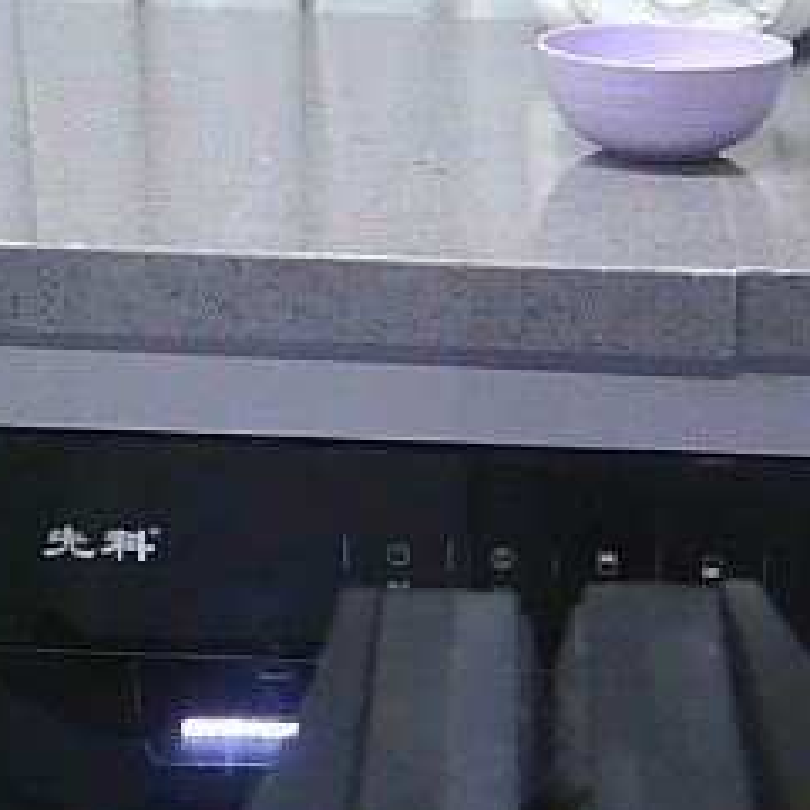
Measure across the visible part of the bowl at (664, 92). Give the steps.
Real size ≈ 11.7 cm
Edges: (549, 92), (778, 92)
Size in the image = 778 - 549 = 229 px
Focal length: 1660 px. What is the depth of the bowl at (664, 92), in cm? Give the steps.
Distance from the camera = focal length * real size / size in the image = 1660 * 11.7 / 229 = 84.8 cm
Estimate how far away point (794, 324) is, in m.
0.707
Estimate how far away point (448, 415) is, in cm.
73.8
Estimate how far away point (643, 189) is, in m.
0.817
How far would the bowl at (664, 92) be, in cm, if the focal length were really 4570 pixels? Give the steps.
Distance from the camera = focal length * real size / size in the image = 4570 * 11.7 / 229 = 233.5 cm
